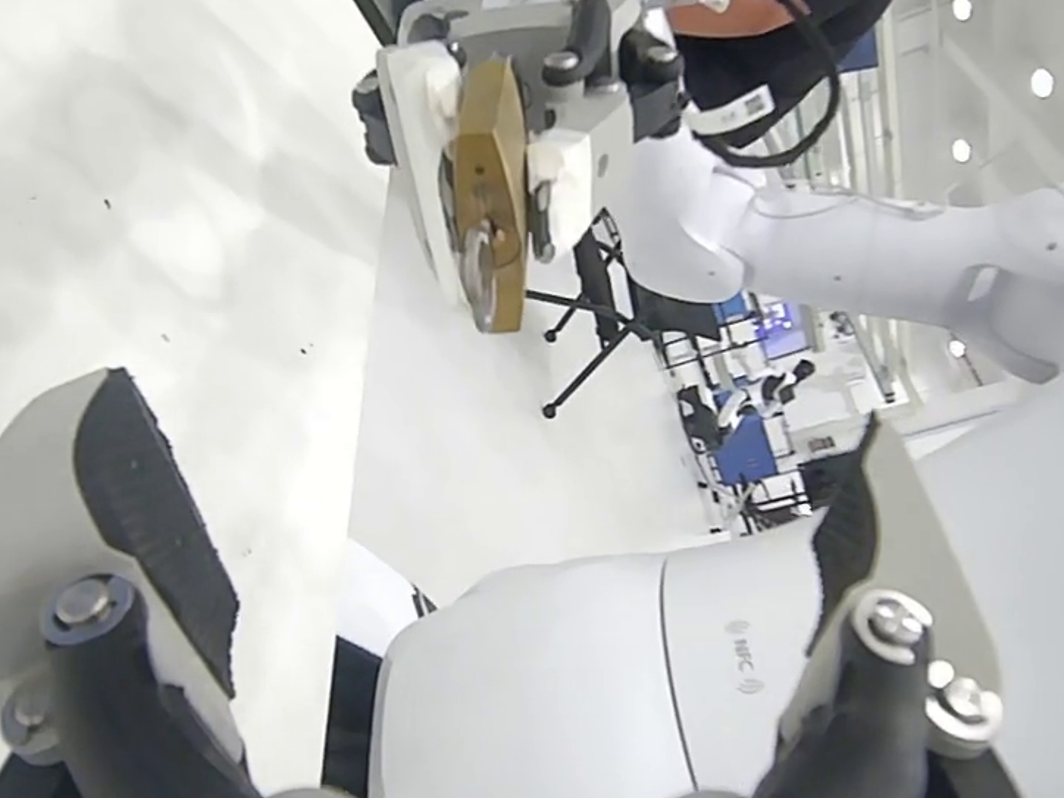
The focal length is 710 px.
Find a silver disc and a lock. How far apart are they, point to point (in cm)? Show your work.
Silver disc: at (481, 256), depth ≈ 13.8 cm
Lock: at (485, 181), depth ≈ 13.0 cm
Difference in the image plane ≈ 1.2 cm
Depth difference = 13.8 - 13.0 = 0.8 cm
Total distance = √(difference in the image plane² + depth difference²) = √(1.2² + 0.8²) = 1.4 cm
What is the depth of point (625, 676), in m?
0.39
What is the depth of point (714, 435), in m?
5.14
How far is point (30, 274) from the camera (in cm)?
24.5
